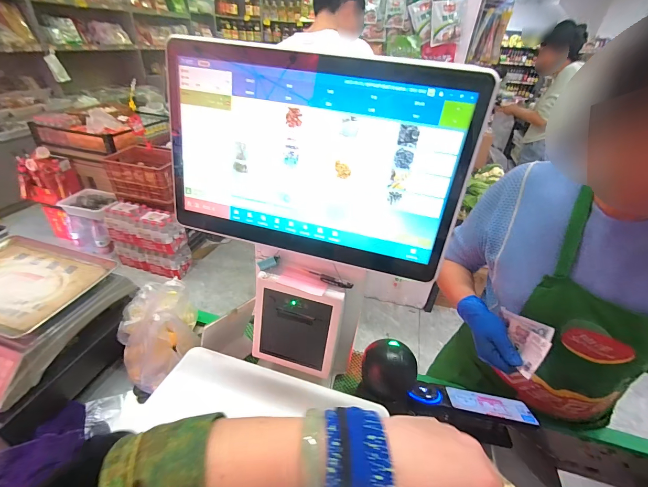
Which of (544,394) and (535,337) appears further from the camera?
(544,394)

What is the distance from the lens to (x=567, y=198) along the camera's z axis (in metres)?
0.518

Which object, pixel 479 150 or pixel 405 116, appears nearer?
pixel 405 116

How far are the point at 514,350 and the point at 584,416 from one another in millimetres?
339

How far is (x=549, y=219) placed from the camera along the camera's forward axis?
535mm

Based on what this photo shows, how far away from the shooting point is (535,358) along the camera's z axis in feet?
1.486

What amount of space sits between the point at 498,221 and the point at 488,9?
200.9cm

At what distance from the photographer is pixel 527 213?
56.3 cm

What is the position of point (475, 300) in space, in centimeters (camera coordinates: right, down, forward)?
(28.9, 10.9, 58.5)

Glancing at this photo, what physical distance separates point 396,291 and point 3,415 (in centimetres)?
192.2

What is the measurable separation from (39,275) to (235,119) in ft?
2.228

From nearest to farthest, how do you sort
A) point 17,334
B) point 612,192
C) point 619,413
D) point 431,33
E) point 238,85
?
point 238,85 → point 612,192 → point 17,334 → point 619,413 → point 431,33

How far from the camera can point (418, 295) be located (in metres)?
2.111

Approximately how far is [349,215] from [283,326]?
0.243 meters

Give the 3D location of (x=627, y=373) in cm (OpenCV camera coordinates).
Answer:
(53.4, 22.9, 53.8)

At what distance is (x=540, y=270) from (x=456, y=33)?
1.979 meters

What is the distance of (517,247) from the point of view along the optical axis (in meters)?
0.573

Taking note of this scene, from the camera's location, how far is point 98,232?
2.353 meters

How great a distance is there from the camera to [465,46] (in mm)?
2003

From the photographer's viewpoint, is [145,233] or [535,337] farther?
[145,233]

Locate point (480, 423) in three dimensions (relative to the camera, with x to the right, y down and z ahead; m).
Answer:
(0.315, 0.362, 0.616)

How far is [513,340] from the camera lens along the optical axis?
0.509 meters

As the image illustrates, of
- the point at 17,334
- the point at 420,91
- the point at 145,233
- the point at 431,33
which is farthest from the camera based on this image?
the point at 145,233
